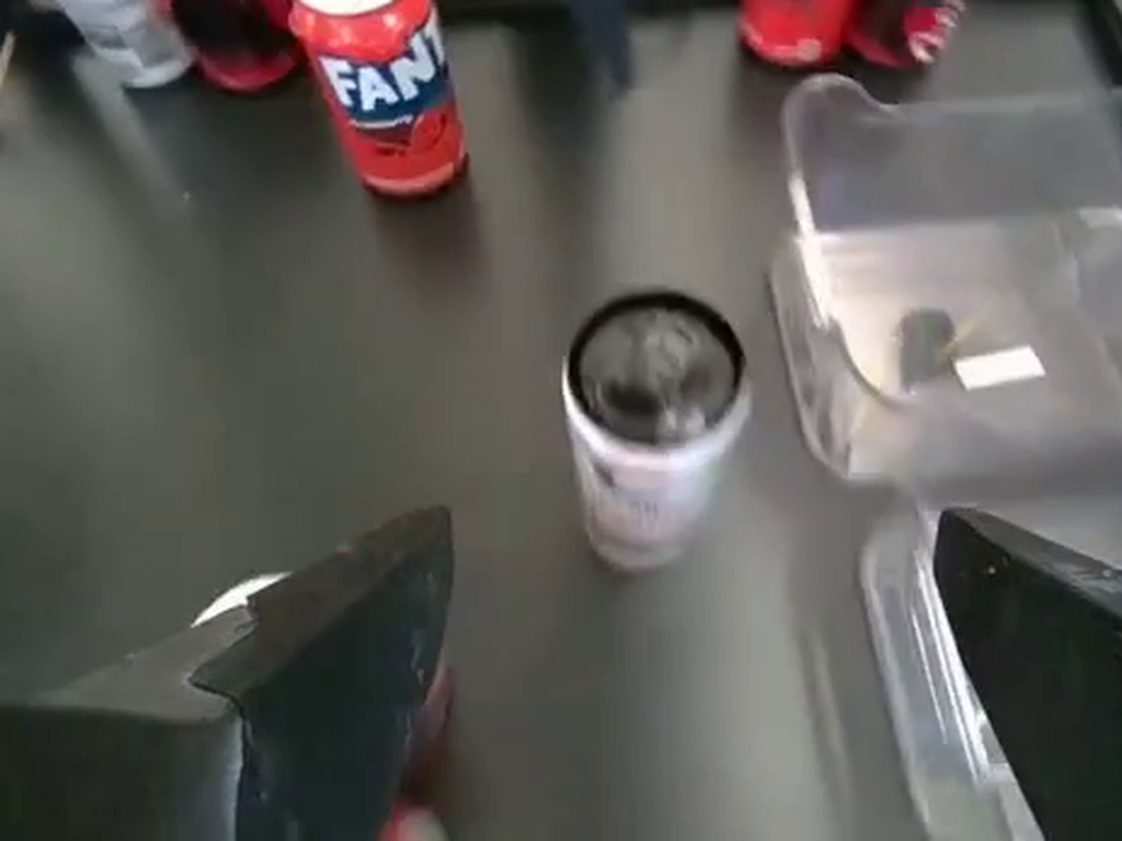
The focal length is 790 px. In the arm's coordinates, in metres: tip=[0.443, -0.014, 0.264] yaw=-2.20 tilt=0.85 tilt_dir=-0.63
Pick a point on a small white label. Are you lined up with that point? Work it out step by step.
Small white label: at (997, 367)
Spot straight below the gripper: (644, 739)
Gap right in the picture ≈ 0.189 m
Gap up in the picture ≈ 0.182 m
Picture right, in the arm's axes = (cos(yaw), sin(yaw)) = (cos(-2.20), sin(-2.20)) = (-0.589, -0.808)
Picture up, in the arm's axes = (-sin(yaw), cos(yaw)) = (0.808, -0.589)
Move = gap right × picture right + gap up × picture up = 0.189 × (-0.589, -0.808) + 0.182 × (0.808, -0.589) = (0.036, -0.260) m
Target = tip + move = (0.443, -0.014) + (0.036, -0.260) = (0.479, -0.274) m
Distance to move = √(0.036² + (-0.260)²) = 0.262 m
Lined up (within 0.02 m)? 0.262 ≥ 0.02, so no
